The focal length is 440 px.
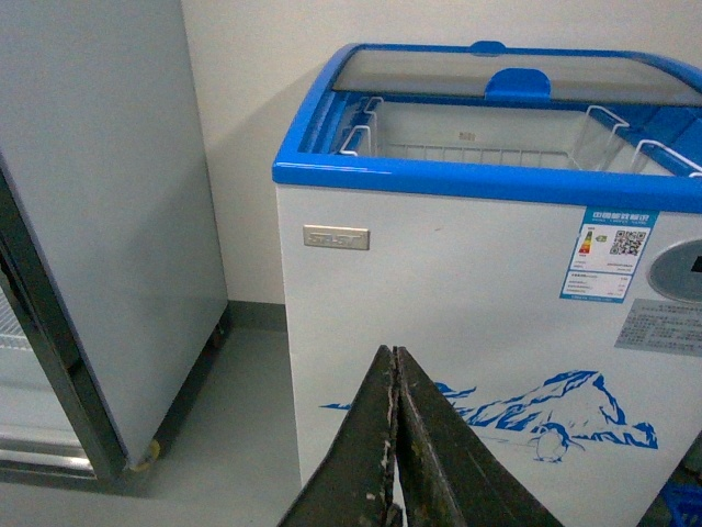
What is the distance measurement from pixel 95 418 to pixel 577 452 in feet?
2.48

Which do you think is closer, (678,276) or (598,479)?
(678,276)

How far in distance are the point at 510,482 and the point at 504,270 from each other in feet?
1.37

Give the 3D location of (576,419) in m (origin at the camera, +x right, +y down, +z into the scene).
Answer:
(0.288, 0.192, 0.555)

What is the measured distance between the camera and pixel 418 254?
46.3 centimetres

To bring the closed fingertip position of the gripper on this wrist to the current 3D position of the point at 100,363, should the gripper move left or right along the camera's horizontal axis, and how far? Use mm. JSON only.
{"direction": "left", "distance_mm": 429}

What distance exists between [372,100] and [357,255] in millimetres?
414

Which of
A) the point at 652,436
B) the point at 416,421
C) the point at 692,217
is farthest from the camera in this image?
the point at 652,436

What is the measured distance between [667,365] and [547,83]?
36.1 centimetres

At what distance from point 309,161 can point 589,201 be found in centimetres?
26.8

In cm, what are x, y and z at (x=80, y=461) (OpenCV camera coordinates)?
(-49.9, 35.5, 80.1)

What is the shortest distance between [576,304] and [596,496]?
36.3 cm

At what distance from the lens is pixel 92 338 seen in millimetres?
704

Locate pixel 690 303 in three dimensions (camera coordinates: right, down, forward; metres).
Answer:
(0.350, 0.035, 0.447)

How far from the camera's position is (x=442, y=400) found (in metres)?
0.08

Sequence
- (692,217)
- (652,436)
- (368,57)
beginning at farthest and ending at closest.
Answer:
1. (368,57)
2. (652,436)
3. (692,217)

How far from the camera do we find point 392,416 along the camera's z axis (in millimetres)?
76

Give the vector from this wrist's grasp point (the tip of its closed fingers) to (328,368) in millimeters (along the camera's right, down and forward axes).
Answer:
(-38, 106, 465)

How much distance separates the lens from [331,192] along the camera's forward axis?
0.44 metres

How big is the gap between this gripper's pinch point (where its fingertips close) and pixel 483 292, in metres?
0.40

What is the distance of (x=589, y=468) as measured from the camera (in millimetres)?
603

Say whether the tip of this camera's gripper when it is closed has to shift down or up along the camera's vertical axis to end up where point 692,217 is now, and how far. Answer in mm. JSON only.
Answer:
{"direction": "up", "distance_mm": 69}

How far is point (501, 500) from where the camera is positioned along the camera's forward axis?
2.35 inches

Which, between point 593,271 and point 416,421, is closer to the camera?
point 416,421

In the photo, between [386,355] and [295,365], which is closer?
[386,355]

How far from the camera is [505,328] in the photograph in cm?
49.4

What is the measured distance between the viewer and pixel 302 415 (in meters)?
0.63
